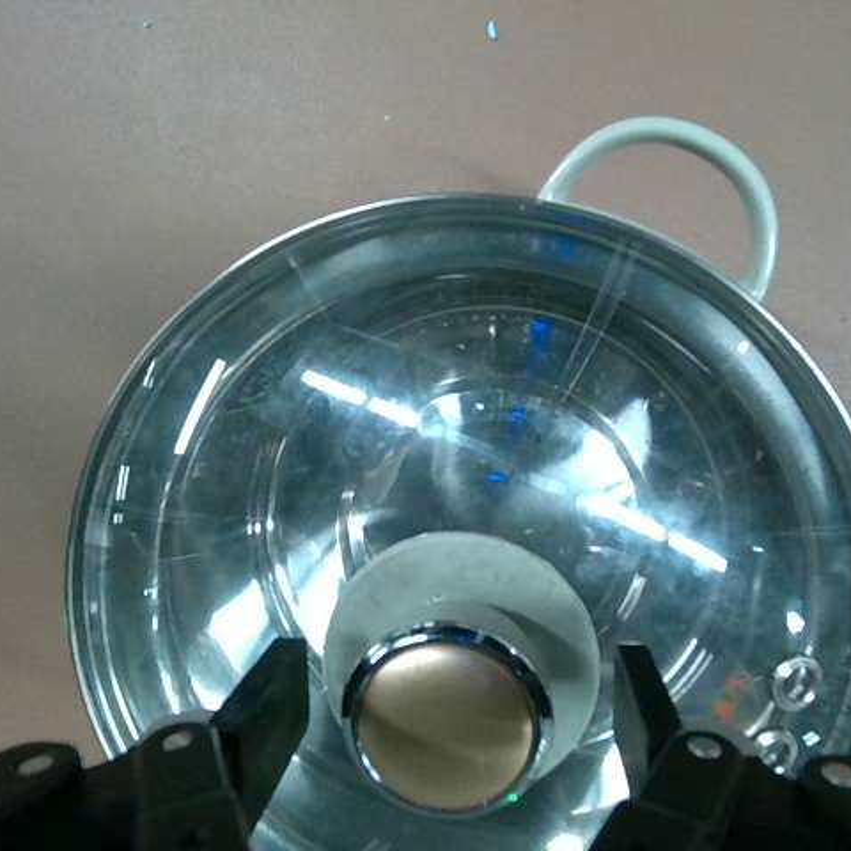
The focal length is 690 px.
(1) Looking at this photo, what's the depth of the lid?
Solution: Estimated at 246 mm.
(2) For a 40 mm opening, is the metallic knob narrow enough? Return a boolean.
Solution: False
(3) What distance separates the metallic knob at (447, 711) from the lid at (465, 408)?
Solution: About 124 mm, straight-line.
